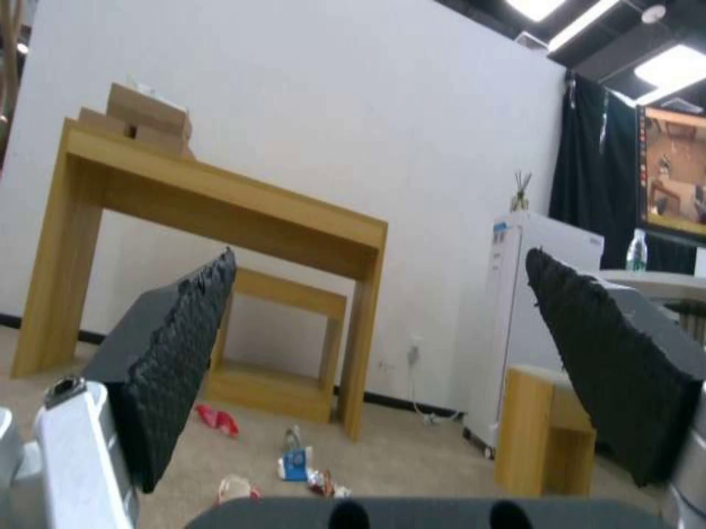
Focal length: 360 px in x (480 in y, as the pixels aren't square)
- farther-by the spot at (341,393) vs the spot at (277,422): 0.8 feet
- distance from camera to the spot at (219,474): 3.5 feet
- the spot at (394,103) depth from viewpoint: 7.7 feet
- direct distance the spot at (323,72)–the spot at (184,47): 2.7 feet
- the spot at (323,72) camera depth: 7.4 feet
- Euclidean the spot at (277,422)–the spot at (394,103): 5.4 feet
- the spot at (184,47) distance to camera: 6.8 feet
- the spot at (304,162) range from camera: 7.3 feet
